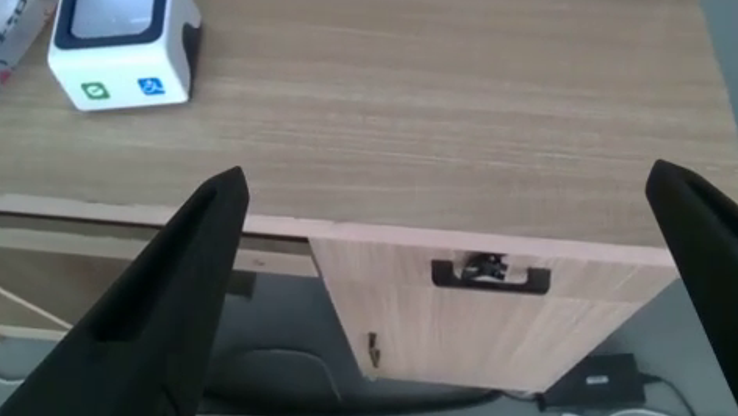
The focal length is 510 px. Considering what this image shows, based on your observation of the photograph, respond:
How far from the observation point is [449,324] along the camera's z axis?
24.56 inches

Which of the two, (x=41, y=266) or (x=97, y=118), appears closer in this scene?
(x=97, y=118)

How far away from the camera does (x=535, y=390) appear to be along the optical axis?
887mm

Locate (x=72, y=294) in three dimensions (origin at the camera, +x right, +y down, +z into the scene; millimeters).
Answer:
(-509, 150, 917)

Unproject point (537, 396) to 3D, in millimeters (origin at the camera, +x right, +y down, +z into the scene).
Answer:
(339, 379, 1000)

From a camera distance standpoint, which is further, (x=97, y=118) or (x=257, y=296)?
(x=257, y=296)

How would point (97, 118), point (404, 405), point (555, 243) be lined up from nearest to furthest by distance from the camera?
1. point (555, 243)
2. point (97, 118)
3. point (404, 405)

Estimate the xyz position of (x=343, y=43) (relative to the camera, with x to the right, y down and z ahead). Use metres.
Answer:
(-0.023, -0.158, 0.491)

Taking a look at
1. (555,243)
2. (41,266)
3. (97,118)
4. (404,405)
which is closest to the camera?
(555,243)

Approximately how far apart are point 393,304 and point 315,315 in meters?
0.56

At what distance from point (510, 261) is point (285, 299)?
0.79 m

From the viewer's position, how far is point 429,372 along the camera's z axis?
0.86m

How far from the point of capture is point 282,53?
488 mm

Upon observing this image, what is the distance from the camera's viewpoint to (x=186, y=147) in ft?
1.43

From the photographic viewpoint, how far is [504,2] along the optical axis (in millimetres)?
509

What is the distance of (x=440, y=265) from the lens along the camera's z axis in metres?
0.46

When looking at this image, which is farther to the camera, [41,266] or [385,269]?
[41,266]

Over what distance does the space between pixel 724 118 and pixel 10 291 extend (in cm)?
93.9

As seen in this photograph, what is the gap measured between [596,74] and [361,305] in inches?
13.83

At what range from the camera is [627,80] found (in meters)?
0.45

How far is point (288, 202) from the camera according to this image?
0.40 meters

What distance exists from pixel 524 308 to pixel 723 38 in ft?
4.69

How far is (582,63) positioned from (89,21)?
0.43m
